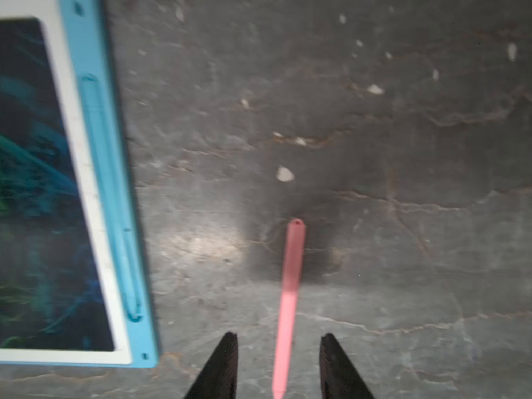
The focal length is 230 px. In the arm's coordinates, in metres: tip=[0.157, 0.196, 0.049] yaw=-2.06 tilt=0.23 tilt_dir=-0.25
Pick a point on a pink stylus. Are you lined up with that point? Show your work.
Pink stylus: at (292, 265)
Spot straight below the gripper: (290, 286)
Error right in the image ≈ 0.001 m
Error up in the image ≈ 0.012 m
Image right, in the arm's axes = (cos(yaw), sin(yaw)) = (cos(-2.06), sin(-2.06)) = (-0.470, -0.883)
Image up, in the arm's axes = (-sin(yaw), cos(yaw)) = (0.883, -0.470)
Move = error right × image right + error up × image up = 0.001 × (-0.470, -0.883) + 0.012 × (0.883, -0.470) = (0.010, -0.007) m
New position = tip + move = (0.157, 0.196) + (0.010, -0.007) = (0.167, 0.189) m
Distance to move = √(0.010² + (-0.007)²) = 0.012 m
Lined up (within 0.02 m)? 0.012 < 0.02, so yes
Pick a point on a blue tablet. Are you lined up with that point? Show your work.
Blue tablet: at (55, 302)
Spot straight below the gripper: (290, 286)
Error right in the image ≈ -0.141 m
Error up in the image ≈ -0.014 m
Image right, in the arm's axes = (cos(yaw), sin(yaw)) = (cos(-2.06), sin(-2.06)) = (-0.470, -0.883)
Image up, in the arm's axes = (-sin(yaw), cos(yaw)) = (0.883, -0.470)
Move = error right × image right + error up × image up = -0.141 × (-0.470, -0.883) + (-0.014) × (0.883, -0.470) = (0.054, 0.131) m
New position = tip + move = (0.157, 0.196) + (0.054, 0.131) = (0.211, 0.327) m
Distance to move = √(0.054² + 0.131²) = 0.142 m
Lined up (within 0.02 m)? 0.142 ≥ 0.02, so no
